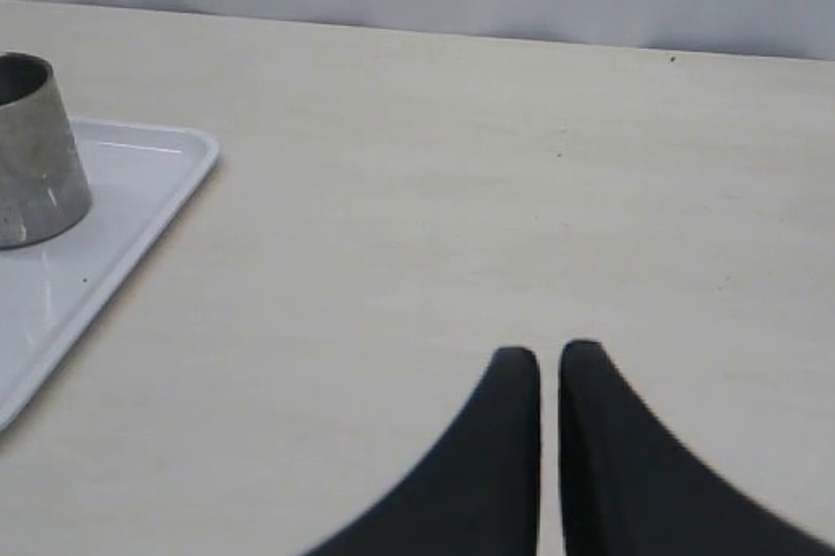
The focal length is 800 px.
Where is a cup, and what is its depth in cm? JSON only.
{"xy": [44, 192], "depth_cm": 43.6}
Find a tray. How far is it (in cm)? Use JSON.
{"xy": [146, 171], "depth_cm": 49.7}
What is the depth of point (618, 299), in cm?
43.5
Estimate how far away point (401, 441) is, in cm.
34.7
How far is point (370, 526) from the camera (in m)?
0.071
